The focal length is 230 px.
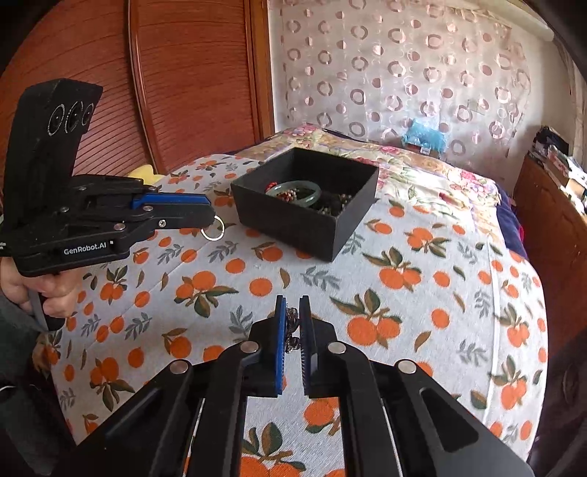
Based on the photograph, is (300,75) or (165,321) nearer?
(165,321)

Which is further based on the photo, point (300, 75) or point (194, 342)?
point (300, 75)

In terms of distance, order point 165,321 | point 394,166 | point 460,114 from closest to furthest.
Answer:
point 165,321, point 394,166, point 460,114

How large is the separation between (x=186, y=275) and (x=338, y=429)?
20.2cm

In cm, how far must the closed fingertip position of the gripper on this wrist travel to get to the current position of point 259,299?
7.5

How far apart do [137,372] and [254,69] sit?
144.6 centimetres

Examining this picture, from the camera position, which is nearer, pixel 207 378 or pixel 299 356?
pixel 207 378

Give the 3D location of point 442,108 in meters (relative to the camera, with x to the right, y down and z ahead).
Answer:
(1.244, -1.154, 1.299)

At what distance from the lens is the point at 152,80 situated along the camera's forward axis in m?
0.586

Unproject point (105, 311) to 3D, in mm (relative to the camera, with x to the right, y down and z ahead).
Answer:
(-212, 73, 184)

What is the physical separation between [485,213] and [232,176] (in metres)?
1.056

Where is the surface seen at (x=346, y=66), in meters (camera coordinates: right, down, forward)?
(0.468, -1.574, 1.460)

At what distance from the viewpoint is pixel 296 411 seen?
0.417 feet

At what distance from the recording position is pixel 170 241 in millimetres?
260

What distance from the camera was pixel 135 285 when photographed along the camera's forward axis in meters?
0.211

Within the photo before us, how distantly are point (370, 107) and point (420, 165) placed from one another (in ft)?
3.209

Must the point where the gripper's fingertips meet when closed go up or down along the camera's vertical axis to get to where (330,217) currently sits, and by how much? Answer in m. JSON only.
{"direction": "up", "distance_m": 0.062}

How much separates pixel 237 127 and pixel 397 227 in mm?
1193

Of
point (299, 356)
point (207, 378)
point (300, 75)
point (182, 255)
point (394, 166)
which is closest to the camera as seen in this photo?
point (207, 378)

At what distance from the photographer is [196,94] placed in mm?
813

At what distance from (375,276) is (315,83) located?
2.172m

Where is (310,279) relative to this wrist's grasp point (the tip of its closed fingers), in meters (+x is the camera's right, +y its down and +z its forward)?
(0.016, -0.007, 0.082)

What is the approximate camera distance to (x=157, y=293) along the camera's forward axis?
20.3 cm

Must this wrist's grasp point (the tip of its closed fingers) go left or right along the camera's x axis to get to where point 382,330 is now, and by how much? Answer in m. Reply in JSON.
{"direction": "right", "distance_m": 0.073}

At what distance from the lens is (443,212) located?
0.745 metres

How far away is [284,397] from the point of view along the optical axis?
0.444 ft

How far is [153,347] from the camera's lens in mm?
160
